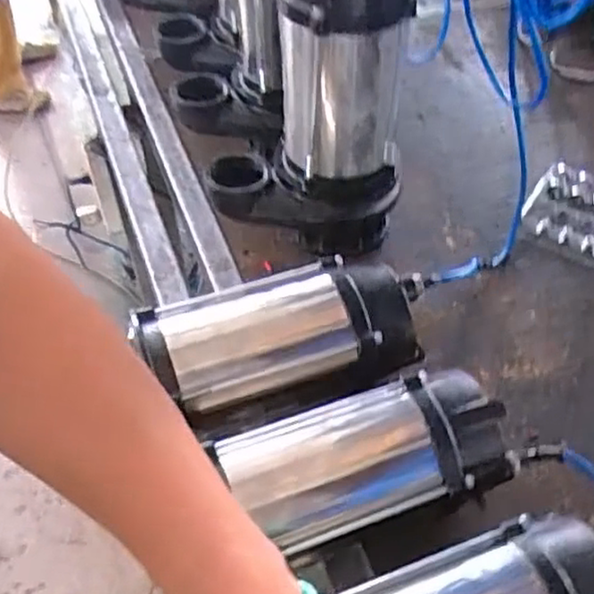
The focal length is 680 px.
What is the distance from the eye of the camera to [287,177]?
31.36 inches

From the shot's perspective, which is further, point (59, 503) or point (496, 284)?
point (59, 503)

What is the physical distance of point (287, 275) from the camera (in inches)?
26.13

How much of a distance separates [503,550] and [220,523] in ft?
0.762

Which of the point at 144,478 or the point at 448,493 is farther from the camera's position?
the point at 448,493

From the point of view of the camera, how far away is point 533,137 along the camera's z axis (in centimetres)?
100.7

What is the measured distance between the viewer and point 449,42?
120.2 cm

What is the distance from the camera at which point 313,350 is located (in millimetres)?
615

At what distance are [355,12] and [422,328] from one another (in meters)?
0.333

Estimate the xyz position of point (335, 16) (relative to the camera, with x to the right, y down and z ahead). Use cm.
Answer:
(3.8, -25.7, 64.7)

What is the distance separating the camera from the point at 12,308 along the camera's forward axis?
1.113ft

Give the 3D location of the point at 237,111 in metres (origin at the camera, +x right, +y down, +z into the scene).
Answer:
(-0.077, -0.247, 0.940)

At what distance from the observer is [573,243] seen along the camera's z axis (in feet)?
2.803

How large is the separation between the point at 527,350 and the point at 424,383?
0.807 ft

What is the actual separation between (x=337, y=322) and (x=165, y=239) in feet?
1.123

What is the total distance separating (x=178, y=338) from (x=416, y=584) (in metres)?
0.297

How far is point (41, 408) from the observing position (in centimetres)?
35.9

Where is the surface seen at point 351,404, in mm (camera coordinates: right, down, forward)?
(46, 90, 557)

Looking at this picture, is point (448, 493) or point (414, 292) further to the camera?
point (414, 292)

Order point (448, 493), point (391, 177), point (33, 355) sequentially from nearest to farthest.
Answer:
point (33, 355) → point (448, 493) → point (391, 177)

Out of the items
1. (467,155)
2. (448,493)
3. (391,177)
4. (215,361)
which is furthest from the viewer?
(467,155)

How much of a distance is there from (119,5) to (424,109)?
58.3 cm

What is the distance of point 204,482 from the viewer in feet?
1.229
